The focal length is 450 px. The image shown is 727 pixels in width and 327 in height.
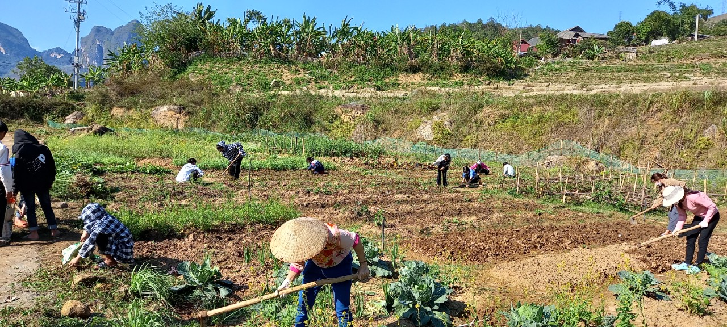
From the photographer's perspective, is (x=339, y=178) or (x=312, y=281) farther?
(x=339, y=178)

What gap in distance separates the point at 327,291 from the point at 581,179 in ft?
28.3

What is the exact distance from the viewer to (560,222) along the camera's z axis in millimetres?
8047

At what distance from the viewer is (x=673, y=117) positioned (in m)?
17.6

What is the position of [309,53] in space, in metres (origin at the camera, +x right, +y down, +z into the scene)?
(-4.20, -8.65, 35.44)

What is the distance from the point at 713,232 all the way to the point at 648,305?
4.49m

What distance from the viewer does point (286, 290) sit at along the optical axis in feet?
10.0

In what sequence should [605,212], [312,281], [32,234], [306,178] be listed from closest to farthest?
[312,281] → [32,234] → [605,212] → [306,178]

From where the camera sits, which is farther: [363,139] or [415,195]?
[363,139]

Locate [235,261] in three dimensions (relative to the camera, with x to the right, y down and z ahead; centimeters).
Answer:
(-147, 113, 518)

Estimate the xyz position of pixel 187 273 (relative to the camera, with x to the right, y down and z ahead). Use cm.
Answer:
(-160, 100, 412)

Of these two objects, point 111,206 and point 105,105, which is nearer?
point 111,206

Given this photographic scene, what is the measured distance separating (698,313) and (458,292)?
218 cm

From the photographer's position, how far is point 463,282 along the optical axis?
16.1 ft

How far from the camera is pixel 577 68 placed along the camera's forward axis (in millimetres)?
31234

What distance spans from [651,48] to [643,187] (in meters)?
37.7

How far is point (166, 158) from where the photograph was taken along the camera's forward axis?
43.1ft

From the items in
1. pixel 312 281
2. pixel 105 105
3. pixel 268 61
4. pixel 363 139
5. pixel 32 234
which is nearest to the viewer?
pixel 312 281

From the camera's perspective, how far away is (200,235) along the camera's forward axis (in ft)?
19.6

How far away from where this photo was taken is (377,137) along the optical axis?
875 inches

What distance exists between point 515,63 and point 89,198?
30.5 m

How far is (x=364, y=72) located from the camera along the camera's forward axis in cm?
3281

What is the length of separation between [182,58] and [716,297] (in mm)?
36505
